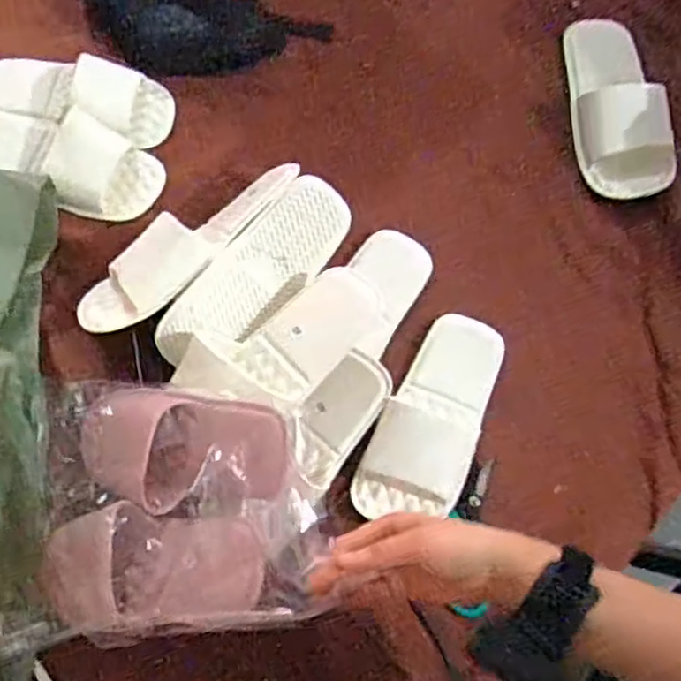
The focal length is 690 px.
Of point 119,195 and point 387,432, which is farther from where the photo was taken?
point 119,195

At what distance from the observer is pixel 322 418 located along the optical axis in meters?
0.663

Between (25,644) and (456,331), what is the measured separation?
19.97 inches

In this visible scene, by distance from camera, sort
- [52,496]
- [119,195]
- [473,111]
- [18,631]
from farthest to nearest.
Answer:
[473,111]
[119,195]
[52,496]
[18,631]

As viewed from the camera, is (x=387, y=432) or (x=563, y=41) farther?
(x=563, y=41)

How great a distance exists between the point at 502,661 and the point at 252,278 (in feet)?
1.358

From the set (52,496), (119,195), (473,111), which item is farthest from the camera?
(473,111)

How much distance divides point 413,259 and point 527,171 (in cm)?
20.0

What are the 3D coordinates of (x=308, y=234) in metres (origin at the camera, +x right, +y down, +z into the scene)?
(-0.034, -0.106, 0.714)

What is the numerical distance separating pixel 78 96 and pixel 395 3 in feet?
1.362

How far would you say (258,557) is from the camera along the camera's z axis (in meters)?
0.534

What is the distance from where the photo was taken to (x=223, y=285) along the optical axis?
0.688m

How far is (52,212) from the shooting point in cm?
74.0

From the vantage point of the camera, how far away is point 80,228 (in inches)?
29.77

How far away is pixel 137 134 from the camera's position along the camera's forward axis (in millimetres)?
822

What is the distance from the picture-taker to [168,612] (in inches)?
21.18

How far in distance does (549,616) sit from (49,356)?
534 millimetres

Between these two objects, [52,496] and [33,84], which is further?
[33,84]

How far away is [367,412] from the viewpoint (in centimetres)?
65.8

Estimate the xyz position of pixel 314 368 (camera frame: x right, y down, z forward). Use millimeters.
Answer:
(-26, 28, 666)

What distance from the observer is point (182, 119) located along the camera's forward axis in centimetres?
82.7

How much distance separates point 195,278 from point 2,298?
204 millimetres

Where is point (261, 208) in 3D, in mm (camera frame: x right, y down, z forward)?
(-80, -130, 702)
